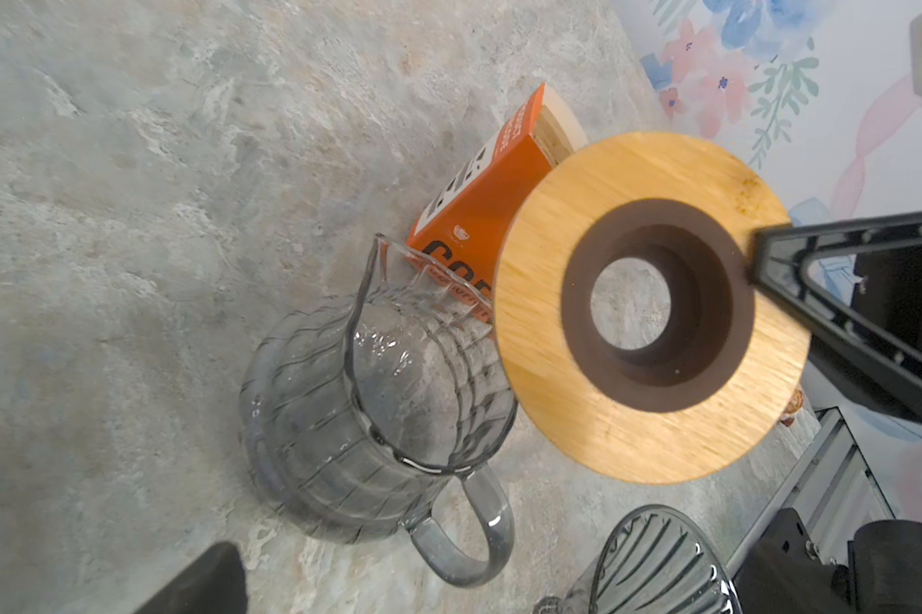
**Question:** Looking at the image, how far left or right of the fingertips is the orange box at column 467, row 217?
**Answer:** Left 0.015 m.

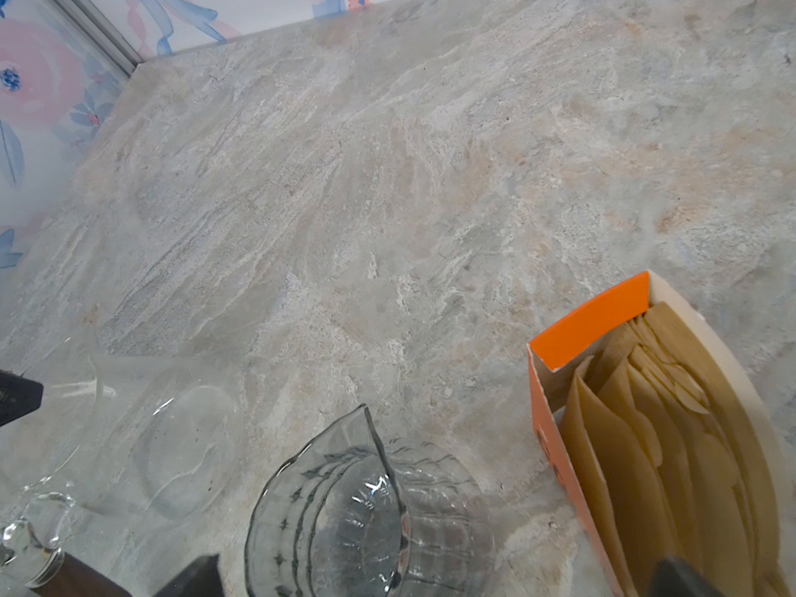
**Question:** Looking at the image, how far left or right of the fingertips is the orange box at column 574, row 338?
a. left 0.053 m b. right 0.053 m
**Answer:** b

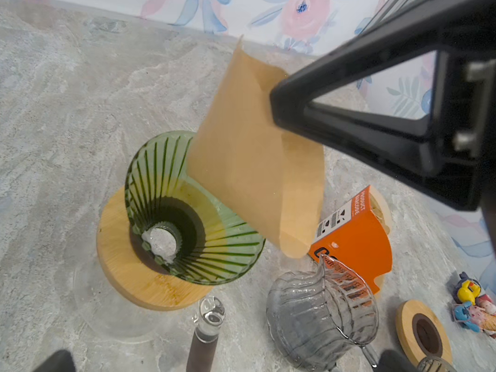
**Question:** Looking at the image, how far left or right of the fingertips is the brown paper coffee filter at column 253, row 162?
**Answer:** Right 0.013 m.

